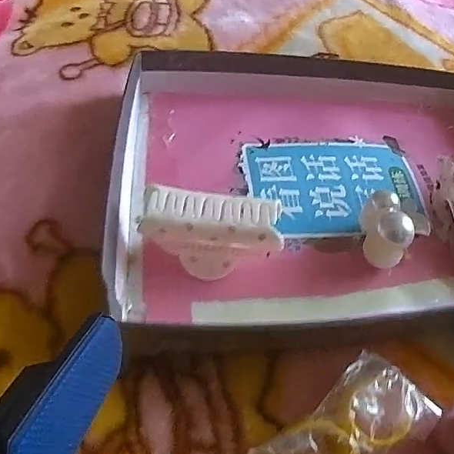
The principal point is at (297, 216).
so where's the white comb relative to the camera? x, y, z please, in m, axes x right, y down, z forward.
Answer: (-0.045, 0.019, 0.235)
